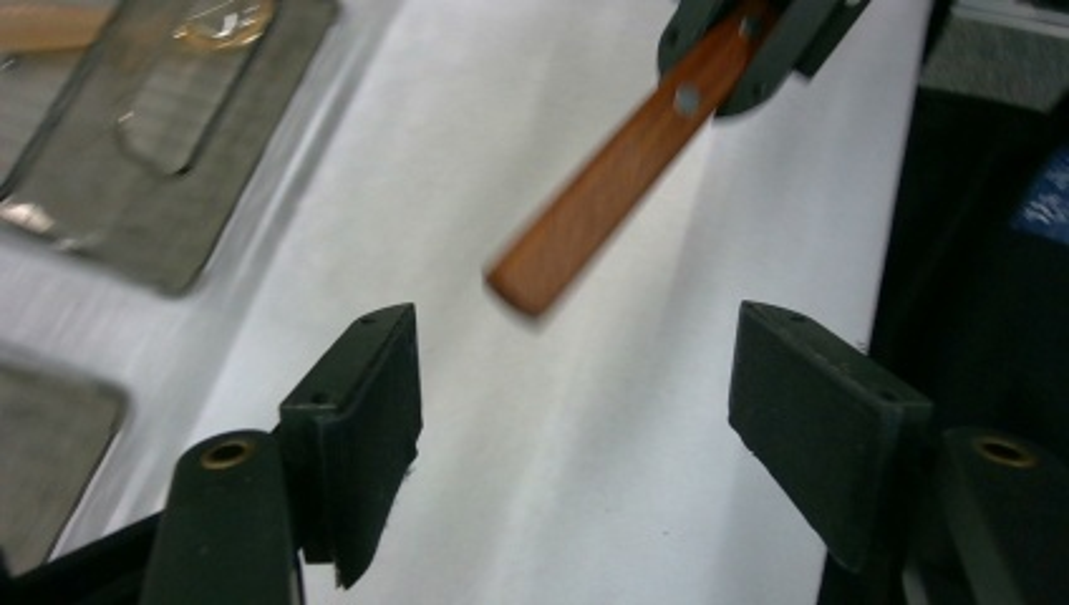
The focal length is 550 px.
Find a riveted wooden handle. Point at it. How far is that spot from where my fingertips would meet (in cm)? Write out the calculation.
Where the fingertips would meet: at (580, 339), depth ≈ 11.4 cm
Riveted wooden handle: at (550, 250), depth ≈ 11.0 cm
Ahead = object depth - fingertip depth = 11.0 - 11.4 = -0.4 cm
Right of the fingertips ≈ -0.6 cm
Down from the fingertips ≈ -1.8 cm
Straight-line distance = sqrt(ahead^2 + right^2 + down^2) = sqrt((-0.4)^2 + (-0.6)^2 + (-1.8)^2) = 1.9 cm
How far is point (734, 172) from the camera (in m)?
0.212
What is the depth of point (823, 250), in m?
0.200
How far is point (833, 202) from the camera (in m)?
0.206
